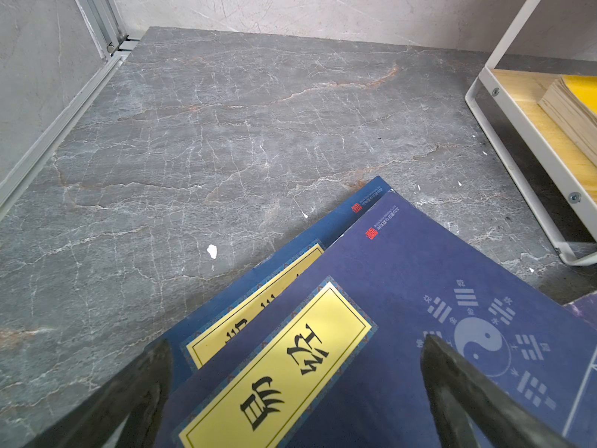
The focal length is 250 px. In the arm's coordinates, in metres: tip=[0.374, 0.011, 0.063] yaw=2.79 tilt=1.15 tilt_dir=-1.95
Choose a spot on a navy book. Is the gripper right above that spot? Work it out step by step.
Navy book: pixel (313, 378)
Where the gripper would land: (292, 371)
Offset right in the image ≈ 0.010 m
Offset up in the image ≈ -0.003 m
Image right, in the arm's axes = (cos(yaw), sin(yaw)) = (cos(2.79), sin(2.79)) = (-0.939, 0.344)
Image up, in the arm's axes = (-sin(yaw), cos(yaw)) = (-0.344, -0.939)
Move = offset right × image right + offset up × image up = 0.010 × (-0.939, 0.344) + (-0.003) × (-0.344, -0.939) = (-0.008, 0.006) m
Goal = tip + move = (0.374, 0.011) + (-0.008, 0.006) = (0.366, 0.017) m
Distance to move = √((-0.008)² + 0.006²) = 0.010 m
Lined up (within 0.02 m)? 0.010 < 0.02, so yes
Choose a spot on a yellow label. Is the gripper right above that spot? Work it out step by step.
Yellow label: pixel (258, 406)
Where the gripper would land: (292, 371)
Offset right in the image ≈ -0.014 m
Offset up in the image ≈ -0.013 m
Image right, in the arm's axes = (cos(yaw), sin(yaw)) = (cos(2.79), sin(2.79)) = (-0.939, 0.344)
Image up, in the arm's axes = (-sin(yaw), cos(yaw)) = (-0.344, -0.939)
Move = offset right × image right + offset up × image up = -0.014 × (-0.939, 0.344) + (-0.013) × (-0.344, -0.939) = (0.018, 0.007) m
Goal = tip + move = (0.374, 0.011) + (0.018, 0.007) = (0.392, 0.018) m
Distance to move = √(0.018² + 0.007²) = 0.019 m
Lined up (within 0.02 m)? 0.019 < 0.02, so yes
